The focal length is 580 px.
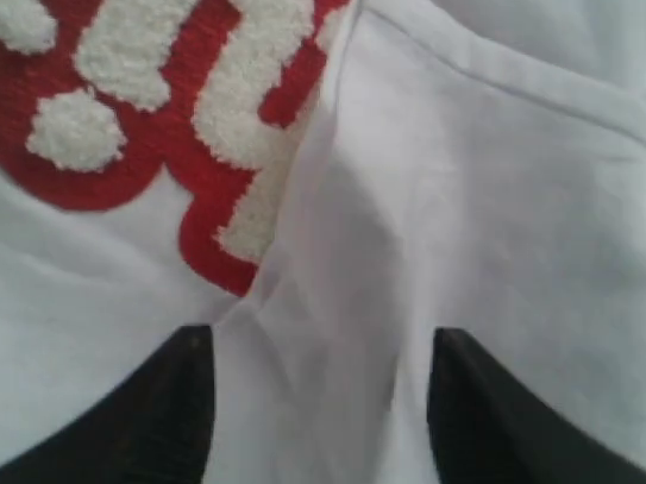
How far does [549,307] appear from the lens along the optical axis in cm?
14.7

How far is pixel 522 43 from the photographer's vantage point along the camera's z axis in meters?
0.140

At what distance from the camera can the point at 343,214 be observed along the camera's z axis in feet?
0.449

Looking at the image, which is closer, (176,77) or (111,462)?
(111,462)

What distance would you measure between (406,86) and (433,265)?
0.146 feet

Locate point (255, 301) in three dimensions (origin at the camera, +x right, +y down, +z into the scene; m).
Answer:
(-0.018, 0.015, 0.154)

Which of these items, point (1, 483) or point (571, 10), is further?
point (571, 10)

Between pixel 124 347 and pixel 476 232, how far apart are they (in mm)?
95

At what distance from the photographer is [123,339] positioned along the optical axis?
15.2 cm

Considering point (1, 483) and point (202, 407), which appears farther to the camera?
point (202, 407)

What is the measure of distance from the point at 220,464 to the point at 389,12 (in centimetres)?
12.4

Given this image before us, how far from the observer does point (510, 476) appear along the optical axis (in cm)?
7.8

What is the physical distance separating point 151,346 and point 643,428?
125mm

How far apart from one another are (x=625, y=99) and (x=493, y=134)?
0.103 ft

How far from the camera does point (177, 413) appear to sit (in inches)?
3.65

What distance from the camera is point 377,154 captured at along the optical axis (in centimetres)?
13.6

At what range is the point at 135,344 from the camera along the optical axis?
153mm

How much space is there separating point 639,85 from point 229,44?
0.344 feet

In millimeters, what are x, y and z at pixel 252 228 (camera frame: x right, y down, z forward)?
(-17, -3, 145)

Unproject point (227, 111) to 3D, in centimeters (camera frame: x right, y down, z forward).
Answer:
(-2.2, -3.1, 13.5)

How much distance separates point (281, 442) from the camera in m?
0.159
